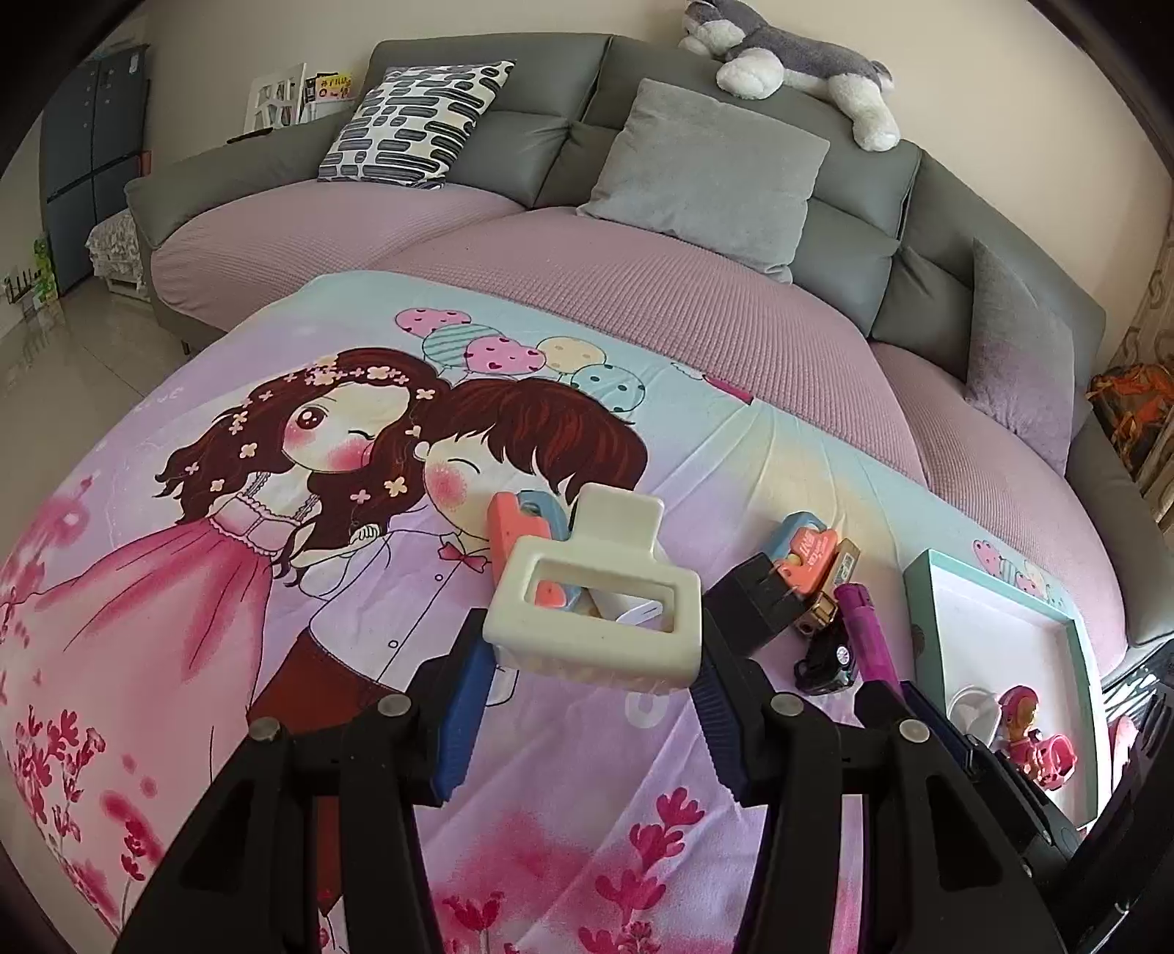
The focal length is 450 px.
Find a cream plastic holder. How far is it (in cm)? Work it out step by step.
Position in the image: (613, 534)
Opposite edges: (506, 566), (700, 606)
Size in pixels = √((700 - 506)² + (606 - 566)²) = 198 px
True size ≈ 4.9 cm
Depth = focal length · true size / size in pixels = 450 · 4.9 / 198 = 11.1 cm
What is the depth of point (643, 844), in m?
0.152
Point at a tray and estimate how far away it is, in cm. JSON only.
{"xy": [955, 624], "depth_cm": 25.7}
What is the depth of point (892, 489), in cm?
35.0
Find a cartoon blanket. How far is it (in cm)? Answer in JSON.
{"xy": [271, 541], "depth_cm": 20.1}
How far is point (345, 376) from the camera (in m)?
0.281
